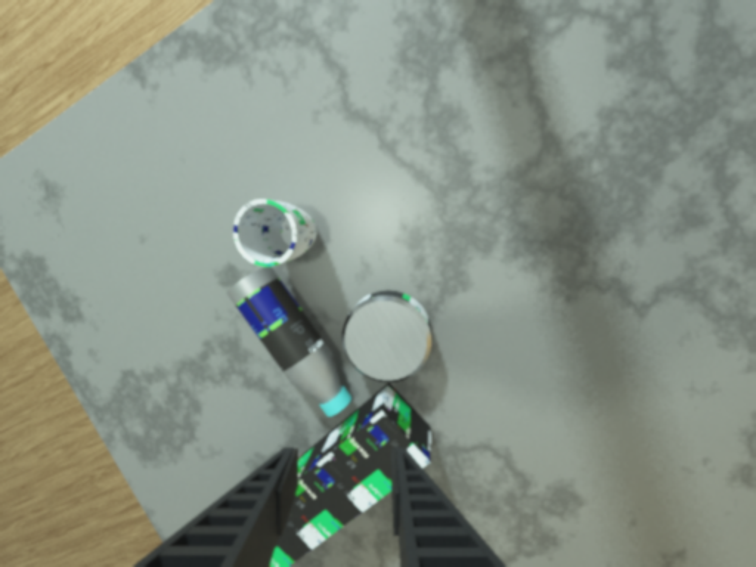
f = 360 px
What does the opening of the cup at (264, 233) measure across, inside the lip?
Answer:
roughly 0.048 m
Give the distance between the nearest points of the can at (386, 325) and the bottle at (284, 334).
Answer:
roughly 0.016 m
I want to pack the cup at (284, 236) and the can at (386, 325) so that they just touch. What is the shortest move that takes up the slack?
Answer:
roughly 0.069 m
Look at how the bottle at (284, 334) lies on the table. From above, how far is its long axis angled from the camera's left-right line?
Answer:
roughly 55°
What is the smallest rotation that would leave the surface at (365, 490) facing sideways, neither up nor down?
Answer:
roughly 90°
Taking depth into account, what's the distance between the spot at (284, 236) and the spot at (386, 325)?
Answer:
roughly 0.138 m
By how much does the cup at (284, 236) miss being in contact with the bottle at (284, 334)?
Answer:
roughly 0.015 m
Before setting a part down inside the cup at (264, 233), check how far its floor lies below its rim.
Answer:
roughly 0.070 m
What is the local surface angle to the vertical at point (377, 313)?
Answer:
roughly 90°
